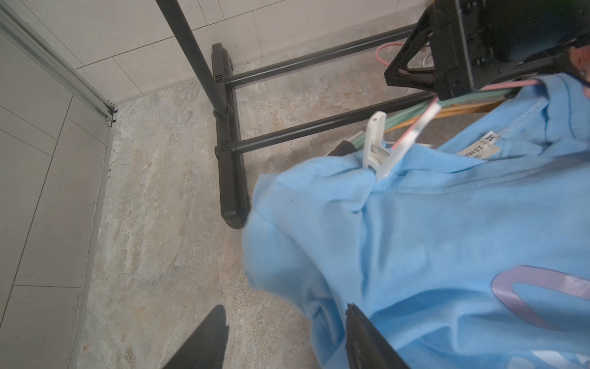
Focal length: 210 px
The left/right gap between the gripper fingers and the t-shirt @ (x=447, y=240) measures 11.8 centimeters to the right.
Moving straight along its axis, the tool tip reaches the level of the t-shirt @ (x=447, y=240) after 5.9 centimeters.
